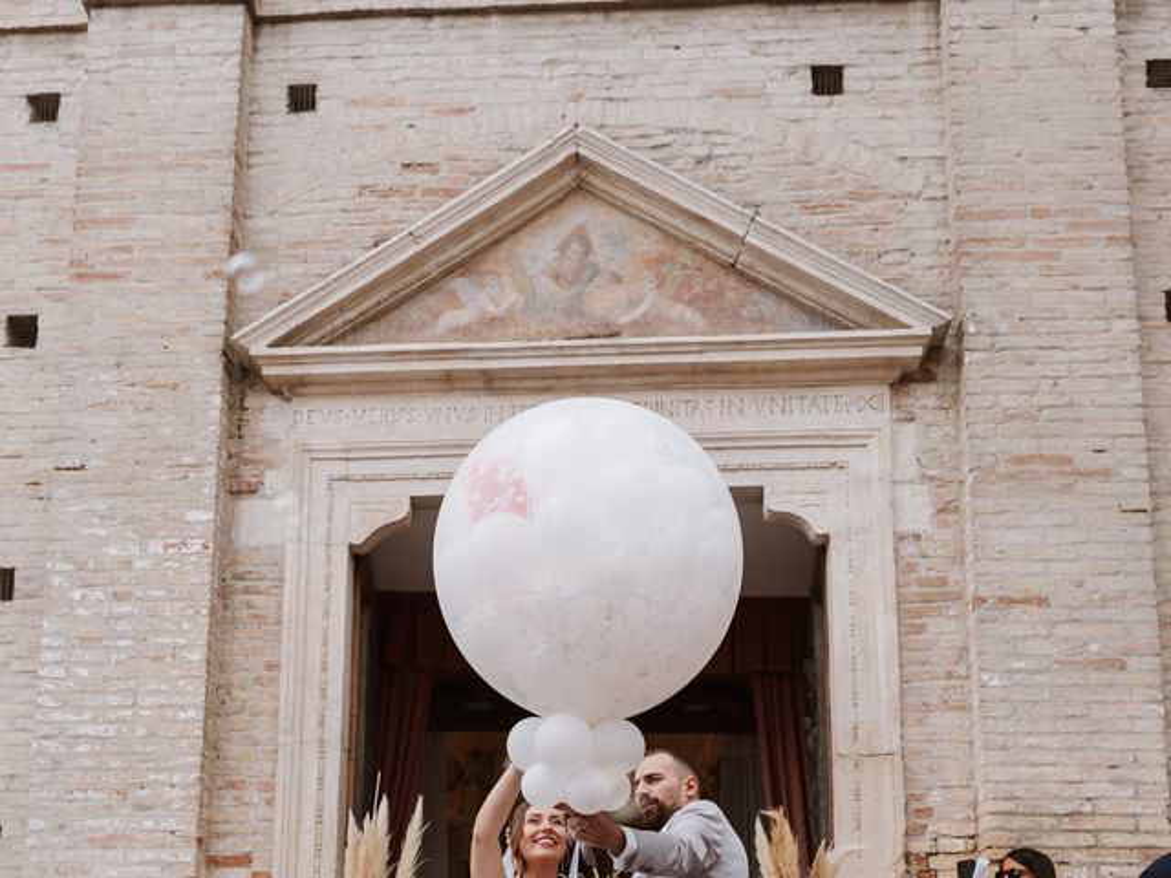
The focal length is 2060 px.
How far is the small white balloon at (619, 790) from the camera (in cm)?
532.8
